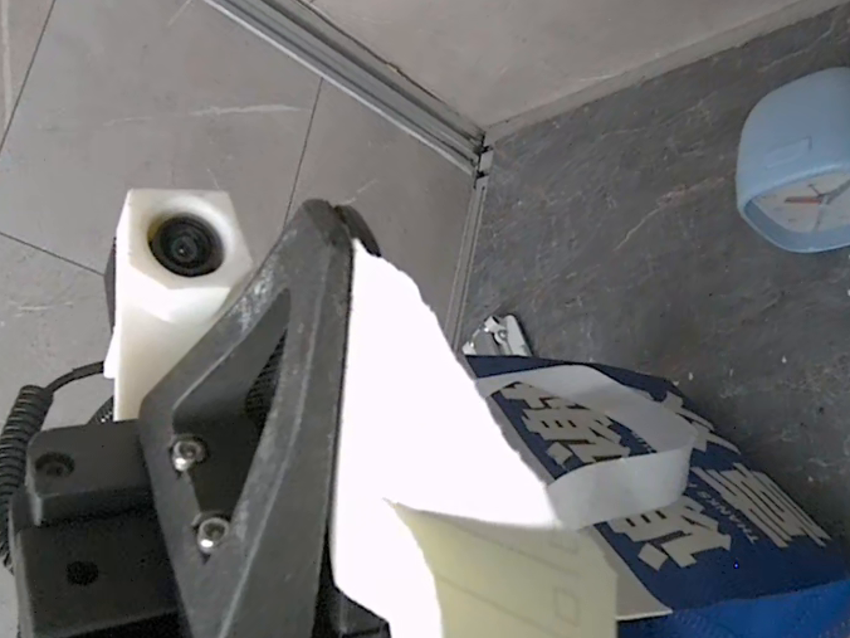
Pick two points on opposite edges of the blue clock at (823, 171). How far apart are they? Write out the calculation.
Physical size ≈ 10.4 cm
Endpoints: (800, 78), (842, 247)
Size in pixels = √((842 - 800)² + (247 - 78)²) = 174 px
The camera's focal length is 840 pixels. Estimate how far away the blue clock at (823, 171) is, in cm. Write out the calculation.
Distance = focal length · physical size / size in pixels = 840 · 10.4 / 174 = 50.2 cm
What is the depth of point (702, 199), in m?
0.67
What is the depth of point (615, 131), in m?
0.77
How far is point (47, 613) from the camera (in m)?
0.16
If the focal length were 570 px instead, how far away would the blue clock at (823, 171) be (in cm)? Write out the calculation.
Distance = focal length · physical size / size in pixels = 570 · 10.4 / 174 = 34.1 cm
